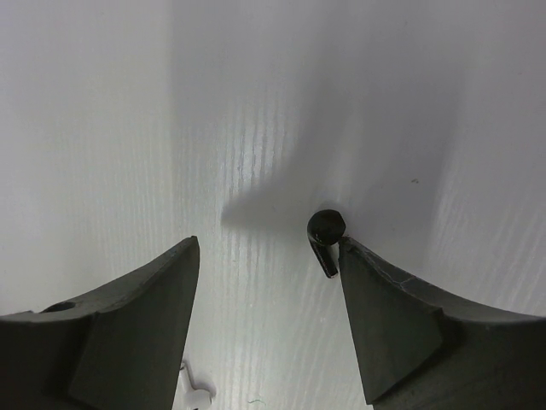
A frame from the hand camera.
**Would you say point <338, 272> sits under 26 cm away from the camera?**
Yep.

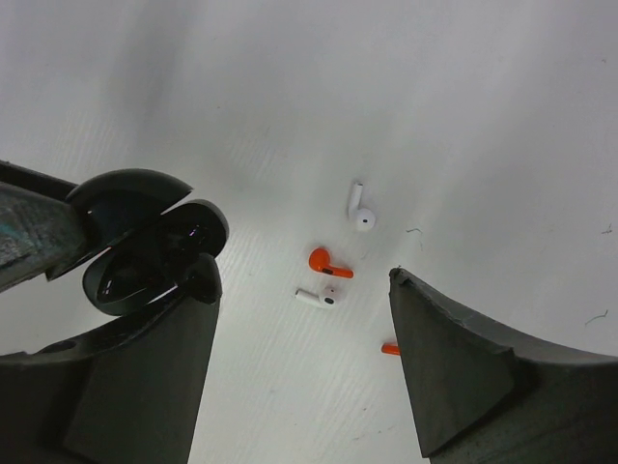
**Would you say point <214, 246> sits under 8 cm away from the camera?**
Nope.

